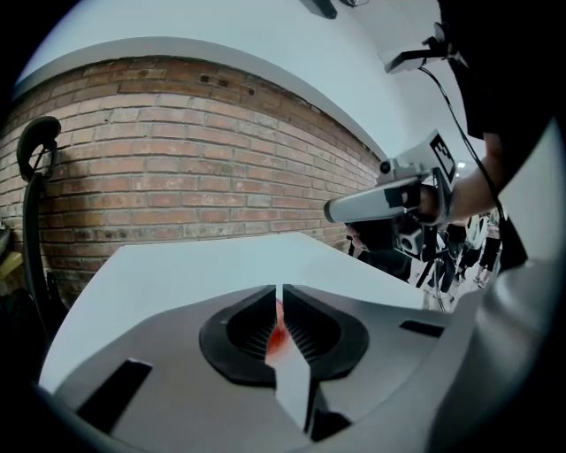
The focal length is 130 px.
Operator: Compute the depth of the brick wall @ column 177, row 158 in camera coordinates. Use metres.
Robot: 0.339
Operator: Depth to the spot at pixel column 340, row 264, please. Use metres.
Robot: 0.404
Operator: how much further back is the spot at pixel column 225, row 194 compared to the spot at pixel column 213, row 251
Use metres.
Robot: 0.064
